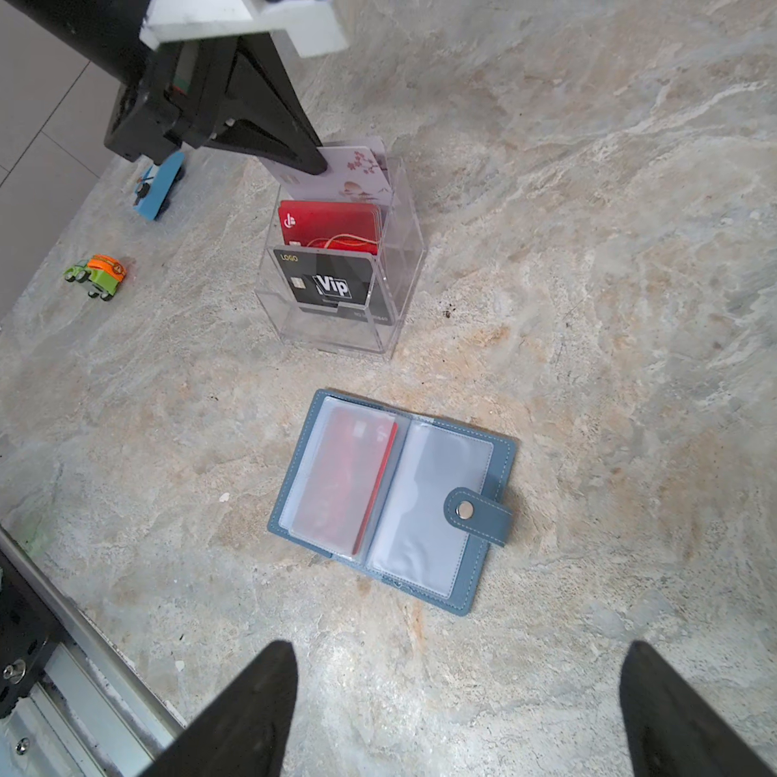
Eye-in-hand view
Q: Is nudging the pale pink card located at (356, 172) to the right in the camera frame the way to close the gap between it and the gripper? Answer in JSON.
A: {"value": "yes"}
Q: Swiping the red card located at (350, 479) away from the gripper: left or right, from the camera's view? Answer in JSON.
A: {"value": "left"}
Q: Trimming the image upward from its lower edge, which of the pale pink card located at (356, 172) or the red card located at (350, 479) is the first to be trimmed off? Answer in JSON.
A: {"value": "the red card"}
